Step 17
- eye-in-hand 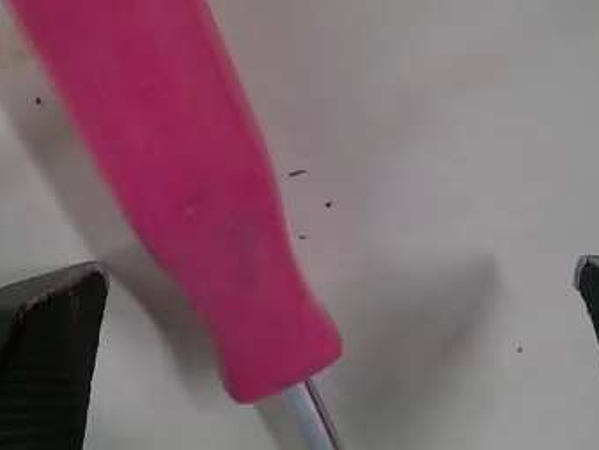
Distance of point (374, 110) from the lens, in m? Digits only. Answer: 0.099
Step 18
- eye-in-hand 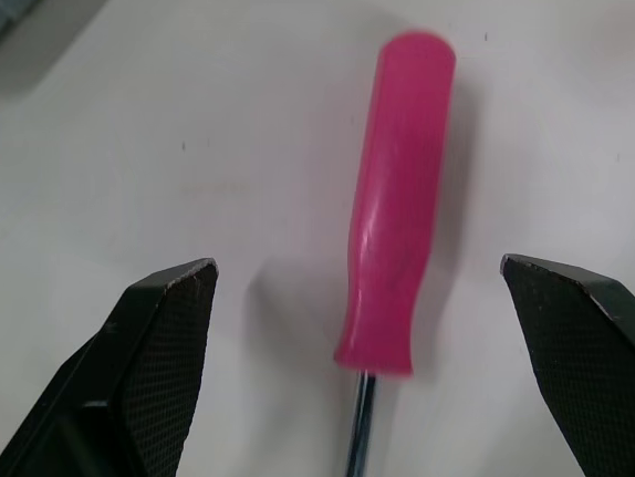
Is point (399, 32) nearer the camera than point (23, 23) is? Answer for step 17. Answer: no
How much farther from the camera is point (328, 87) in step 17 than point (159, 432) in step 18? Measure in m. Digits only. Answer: 0.029
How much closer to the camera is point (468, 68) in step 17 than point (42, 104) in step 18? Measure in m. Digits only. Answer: 0.023
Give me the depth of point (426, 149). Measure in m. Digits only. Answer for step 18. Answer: 0.104
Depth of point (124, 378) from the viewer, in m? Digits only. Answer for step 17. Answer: 0.105
